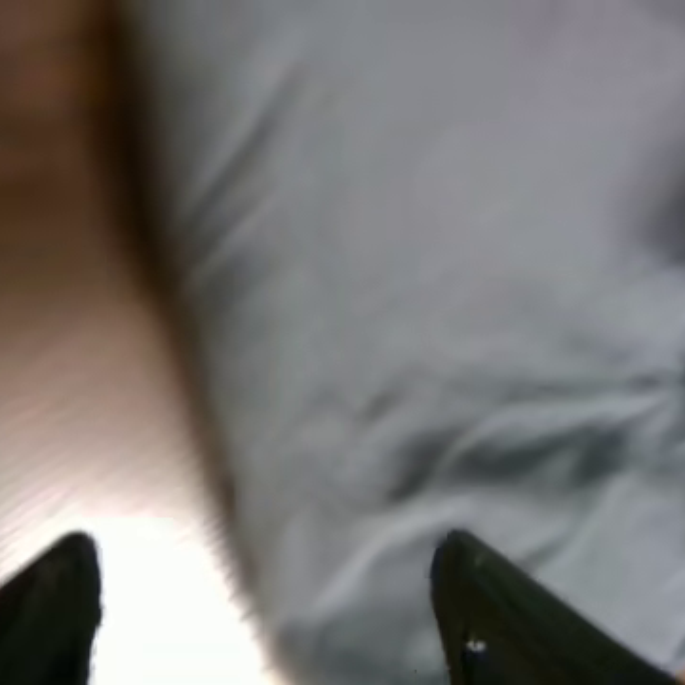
what's the side-to-side gap from the fingers to the grey cloth seen at 489,373
Use millimetres.
Right by 87 mm.
How far does the arm still need to advance before the fingertips are even with the grey cloth seen at 489,373? Use millimetres.
142 mm.
